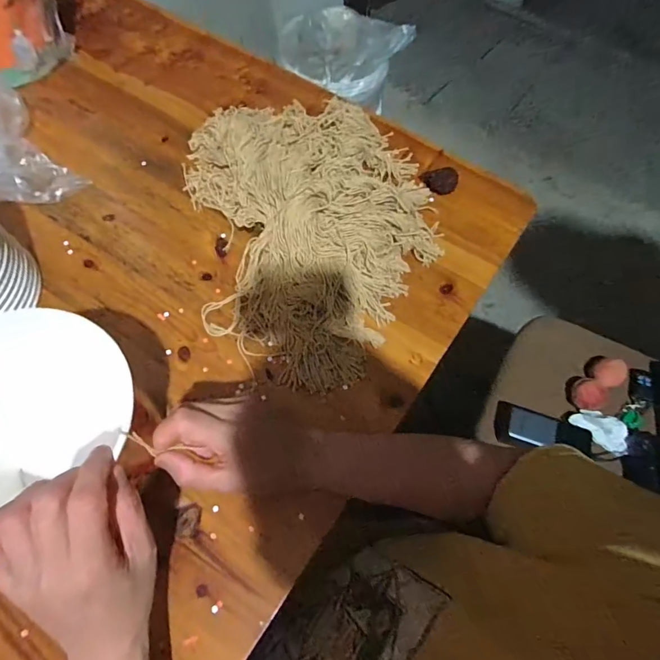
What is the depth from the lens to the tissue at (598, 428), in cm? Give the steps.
Edge pixels: (571, 414), (625, 452)
Actual size across the view: about 10.7 cm
Size in the image = sqrt((625 - 571)^2 + (452 - 414)^2) = 66 px
Focal length: about 430 px
Depth = focal length * actual size / size in the image = 430 * 10.7 / 66 = 69.7 cm
